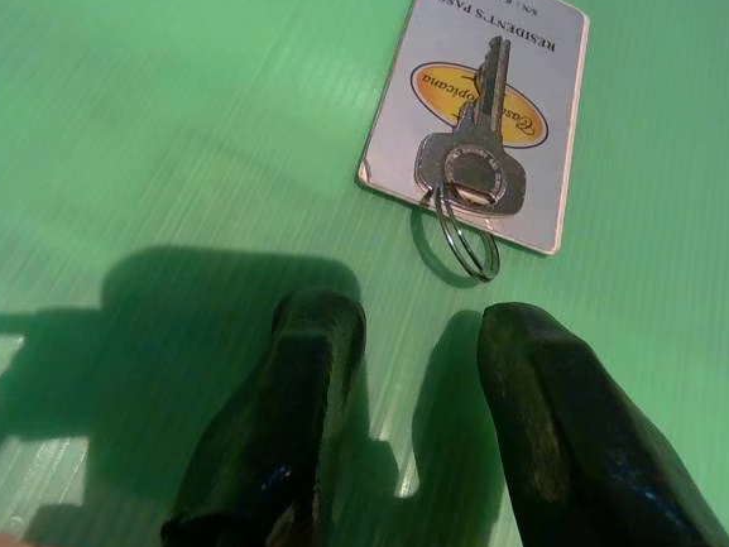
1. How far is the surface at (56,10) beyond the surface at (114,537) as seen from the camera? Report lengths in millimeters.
28 mm
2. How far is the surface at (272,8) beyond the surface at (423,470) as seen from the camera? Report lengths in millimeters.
28 mm
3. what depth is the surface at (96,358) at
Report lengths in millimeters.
100 mm
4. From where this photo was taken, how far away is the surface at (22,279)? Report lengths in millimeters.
102 mm
